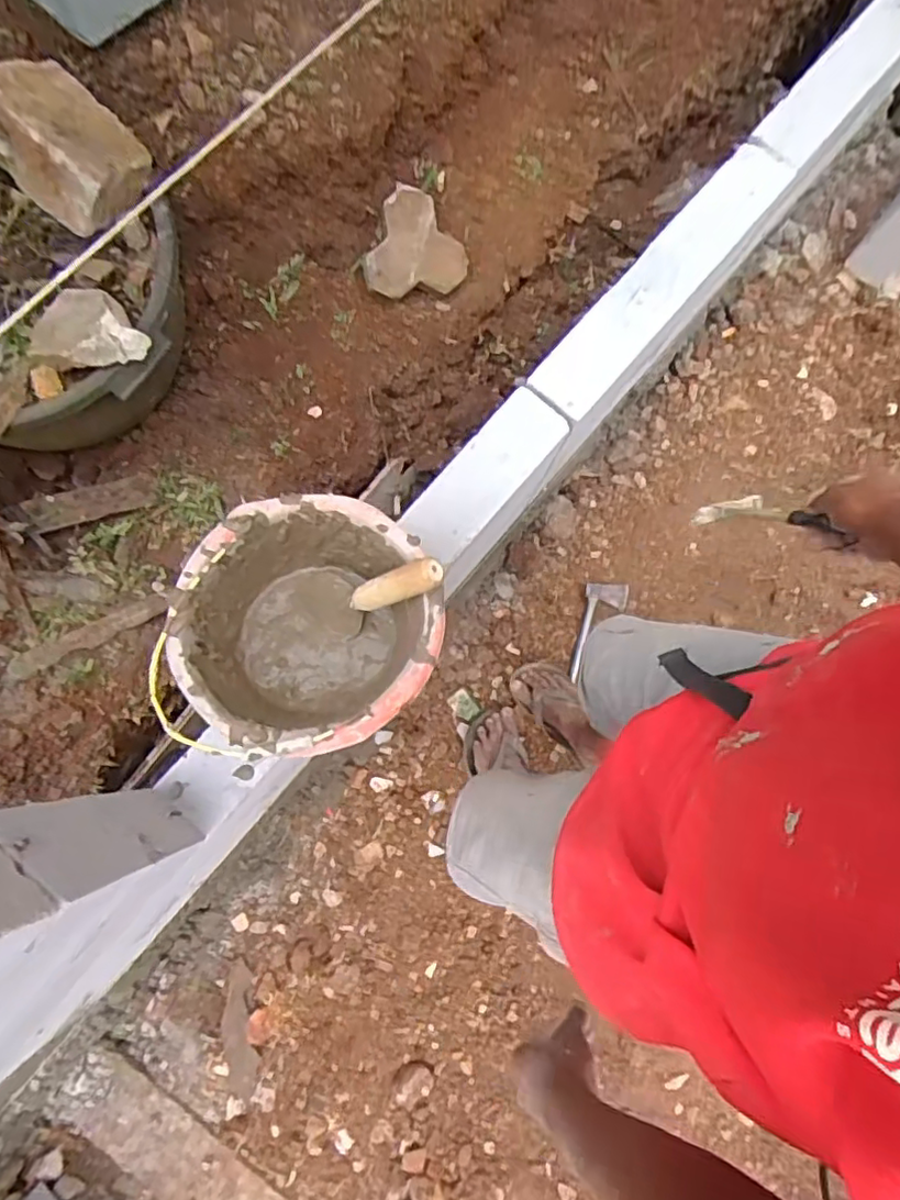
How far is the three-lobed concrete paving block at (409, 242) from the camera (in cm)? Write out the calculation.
Opposite edges: (400, 184), (400, 299)
Actual size ≈ 21.7 cm
Size in pixels = 299 - 184 = 115 px
Focal length ≈ 680 px
Distance from the camera = focal length × actual size / size in pixels = 680 × 21.7 / 115 = 128.3 cm
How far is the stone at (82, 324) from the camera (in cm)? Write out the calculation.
Opposite edges: (28, 350), (151, 342)
Actual size ≈ 16.7 cm
Size in pixels = √((151 - 28)² + (350 - 342)²) = 123 px
Distance from the camera = focal length × actual size / size in pixels = 680 × 16.7 / 123 = 92.3 cm
